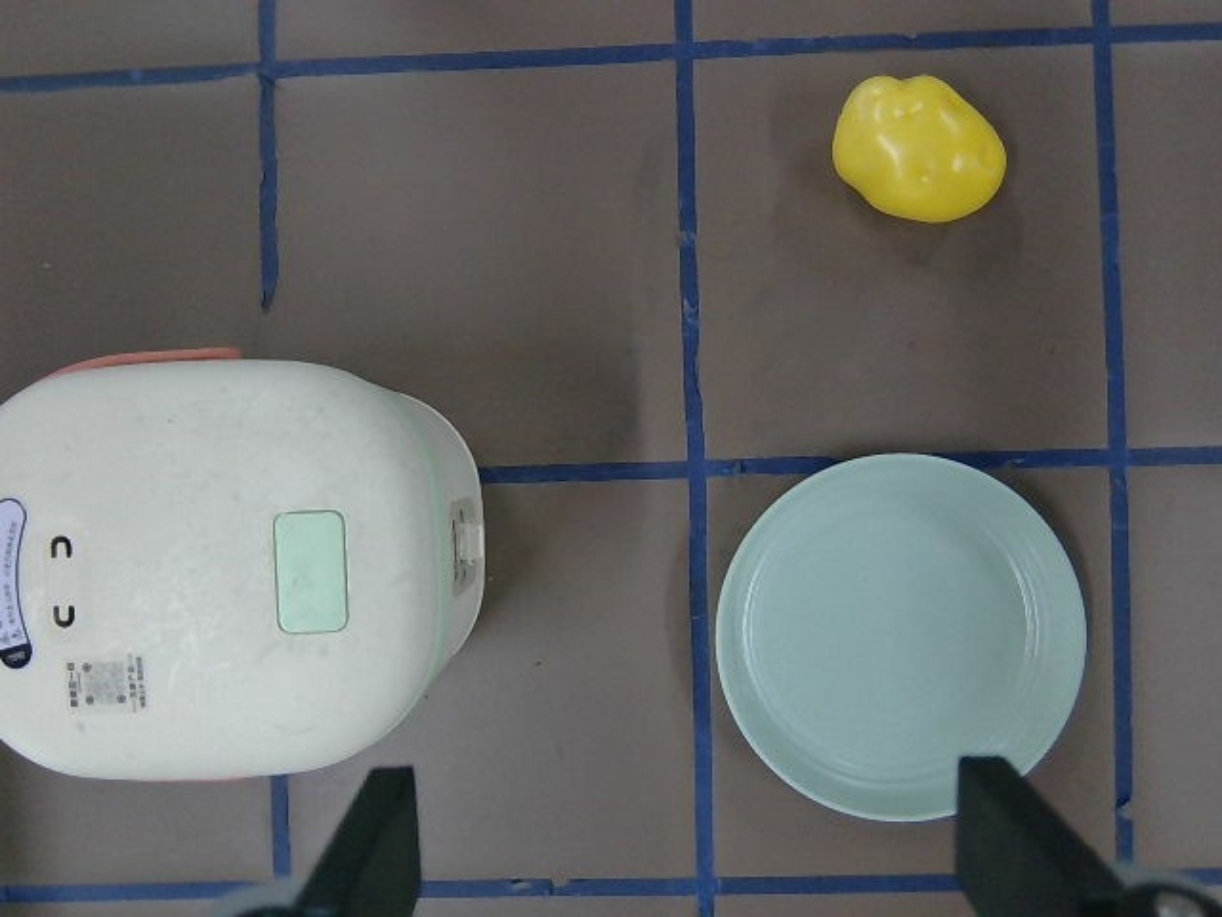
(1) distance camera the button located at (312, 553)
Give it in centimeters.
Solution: 32.8 centimeters
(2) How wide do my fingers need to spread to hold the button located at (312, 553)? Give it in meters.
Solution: 0.026 meters
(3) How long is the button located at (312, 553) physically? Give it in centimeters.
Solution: 4.4 centimeters
